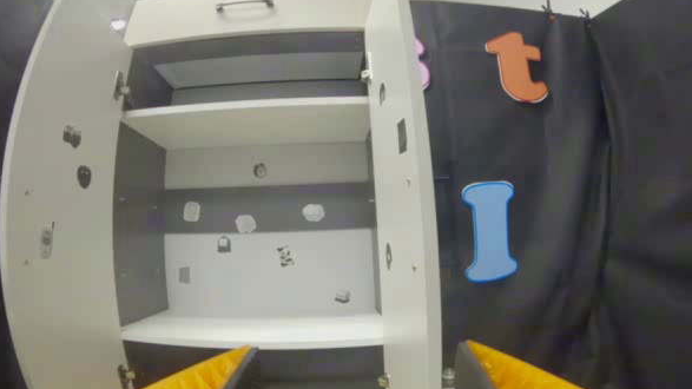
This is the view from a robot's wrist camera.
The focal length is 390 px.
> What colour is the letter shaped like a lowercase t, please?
Orange-red.
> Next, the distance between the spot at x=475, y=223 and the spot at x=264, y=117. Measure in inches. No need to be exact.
26 in
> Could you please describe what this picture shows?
An open white cabinet with shelves and small pictures stuck inside it stands beside a dark curtain decorated with colourful letter shapes, with the gripper's fingertips at the bottom edge.
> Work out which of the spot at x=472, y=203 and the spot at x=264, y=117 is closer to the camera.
The spot at x=264, y=117
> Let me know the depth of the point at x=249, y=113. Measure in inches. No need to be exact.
28 in
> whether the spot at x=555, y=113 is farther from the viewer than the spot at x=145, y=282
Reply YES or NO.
YES
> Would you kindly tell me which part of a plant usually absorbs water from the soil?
A plant's roots usually absorb water from the soil.
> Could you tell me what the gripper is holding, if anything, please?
Nothing.
